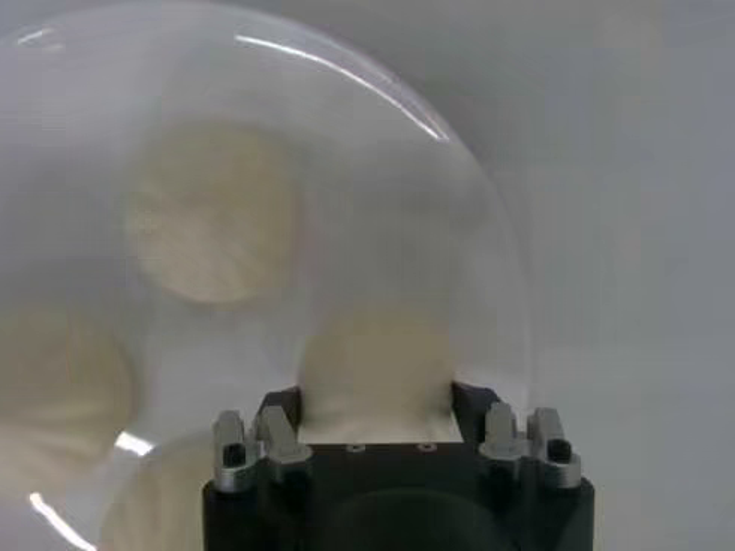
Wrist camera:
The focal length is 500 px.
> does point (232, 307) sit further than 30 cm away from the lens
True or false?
false
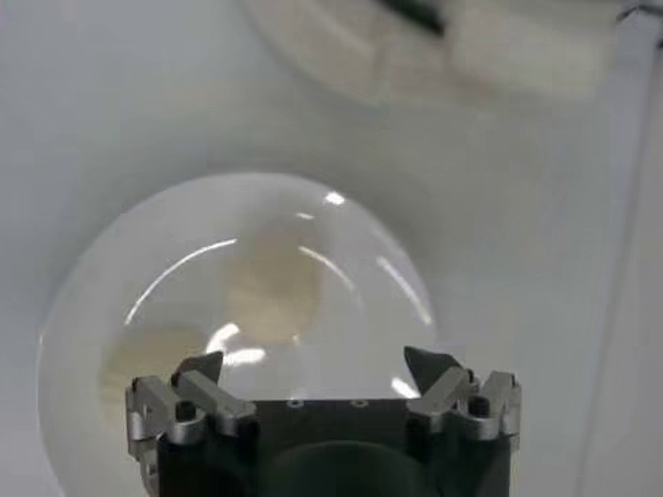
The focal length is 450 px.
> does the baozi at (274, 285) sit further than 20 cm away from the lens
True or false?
true
